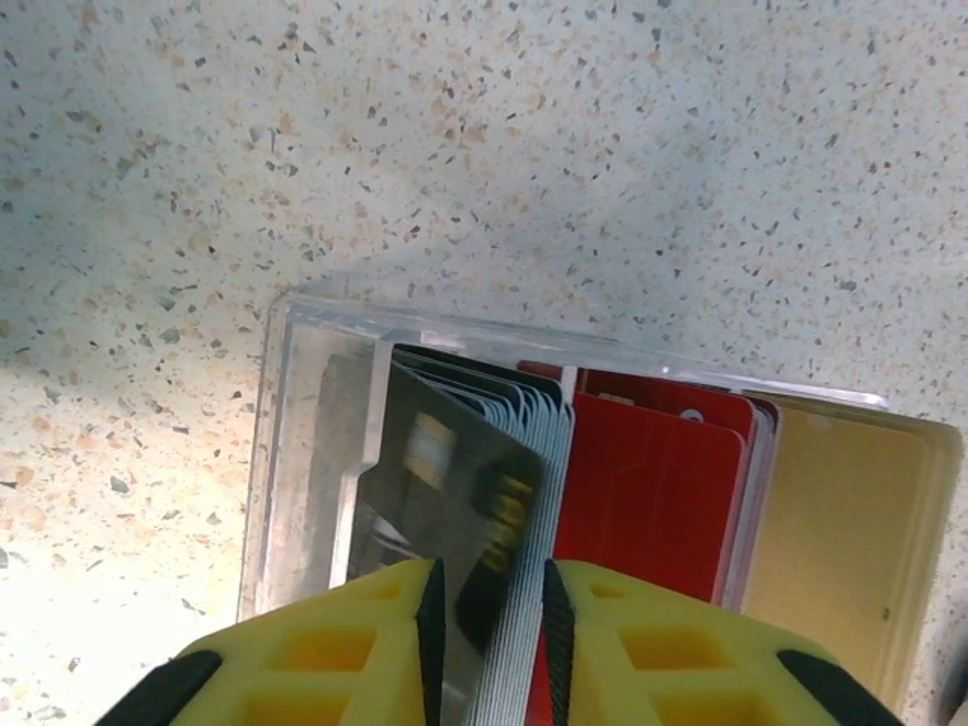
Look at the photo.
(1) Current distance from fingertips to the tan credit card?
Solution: 0.066m.
